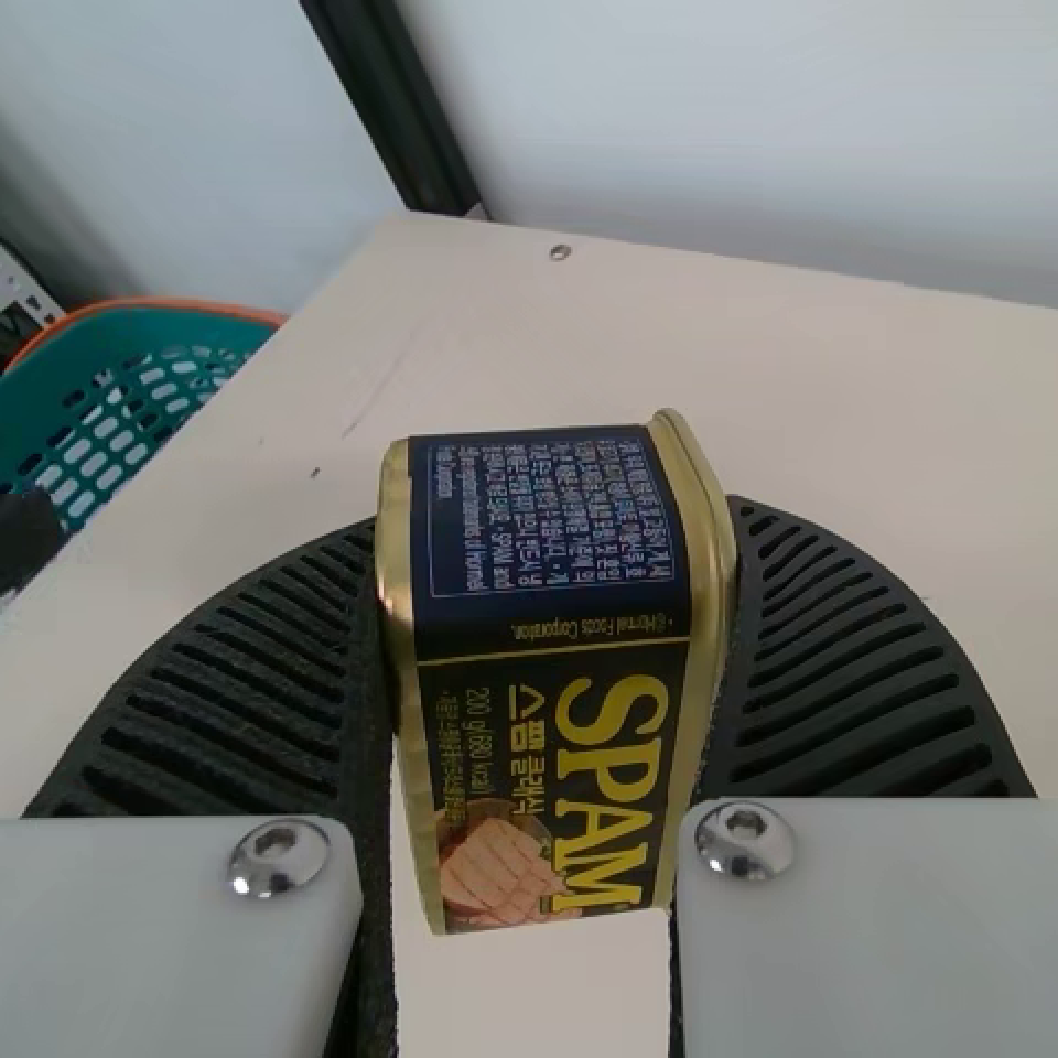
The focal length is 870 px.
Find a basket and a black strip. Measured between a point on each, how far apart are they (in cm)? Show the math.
Basket: at (120, 373), depth ≈ 79.3 cm
Black strip: at (364, 34), depth ≈ 54.3 cm
Gap in the image plane ≈ 34.6 cm
Depth gap = 79.3 - 54.3 = 25.0 cm
Distance = sqrt(gap in the image plane^2 + depth gap^2) = sqrt(34.6^2 + 25.0^2) = 42.7 cm
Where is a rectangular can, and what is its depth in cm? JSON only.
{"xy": [556, 563], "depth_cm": 10.9}
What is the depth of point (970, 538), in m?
0.367
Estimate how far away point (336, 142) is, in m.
0.681
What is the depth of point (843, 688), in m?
0.089
